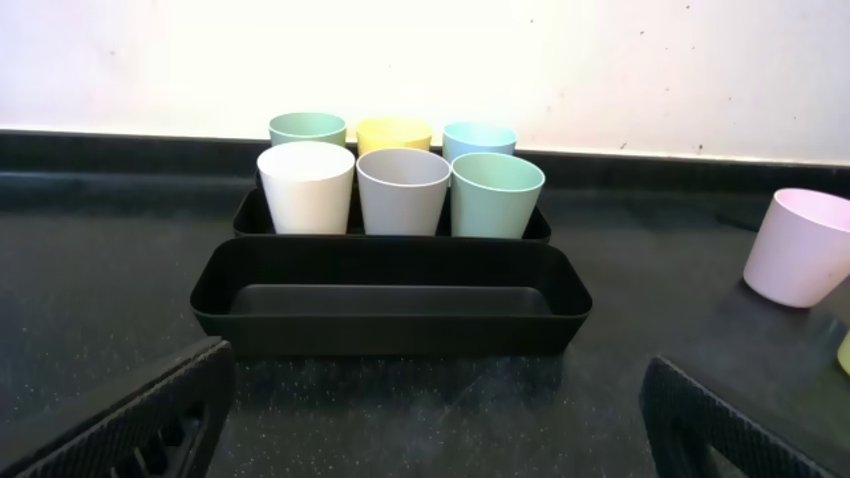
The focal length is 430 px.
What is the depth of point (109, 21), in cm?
42.5
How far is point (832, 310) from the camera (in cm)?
38.0
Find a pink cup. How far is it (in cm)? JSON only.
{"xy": [800, 248], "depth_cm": 35.4}
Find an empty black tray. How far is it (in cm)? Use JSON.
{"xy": [389, 295], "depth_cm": 34.6}
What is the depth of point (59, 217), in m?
0.42
